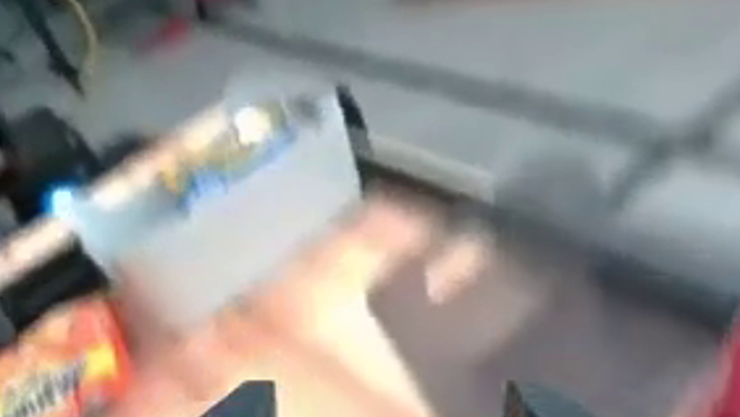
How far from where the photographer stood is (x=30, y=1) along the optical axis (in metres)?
4.179

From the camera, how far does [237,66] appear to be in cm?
345.5

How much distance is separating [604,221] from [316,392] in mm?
181

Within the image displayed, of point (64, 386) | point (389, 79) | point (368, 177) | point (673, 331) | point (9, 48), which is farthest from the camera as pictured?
point (9, 48)

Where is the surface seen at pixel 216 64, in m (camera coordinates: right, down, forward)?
(-0.636, -0.588, 3.567)

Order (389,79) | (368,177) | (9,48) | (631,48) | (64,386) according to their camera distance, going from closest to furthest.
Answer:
(64,386)
(368,177)
(631,48)
(389,79)
(9,48)

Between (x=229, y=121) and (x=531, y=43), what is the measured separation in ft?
7.067

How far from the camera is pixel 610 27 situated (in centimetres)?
258.5

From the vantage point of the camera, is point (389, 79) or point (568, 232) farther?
point (389, 79)

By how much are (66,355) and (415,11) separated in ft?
9.325

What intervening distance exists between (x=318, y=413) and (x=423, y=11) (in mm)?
2877

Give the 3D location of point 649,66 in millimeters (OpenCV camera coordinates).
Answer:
(729, -366, 2320)

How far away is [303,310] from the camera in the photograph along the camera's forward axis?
1.789 ft

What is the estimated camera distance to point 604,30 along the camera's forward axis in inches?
101.71

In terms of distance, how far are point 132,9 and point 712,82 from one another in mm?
3287

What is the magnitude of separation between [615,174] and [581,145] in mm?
164

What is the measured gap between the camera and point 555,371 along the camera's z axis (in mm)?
427

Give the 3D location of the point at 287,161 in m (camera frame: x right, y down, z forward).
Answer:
(-0.055, -0.030, 0.567)

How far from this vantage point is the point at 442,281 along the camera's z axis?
0.410m

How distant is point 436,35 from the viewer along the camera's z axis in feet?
9.805

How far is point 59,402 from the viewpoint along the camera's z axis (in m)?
0.506

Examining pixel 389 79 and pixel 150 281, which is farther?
pixel 389 79

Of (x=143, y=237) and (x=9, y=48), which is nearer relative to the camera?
(x=143, y=237)
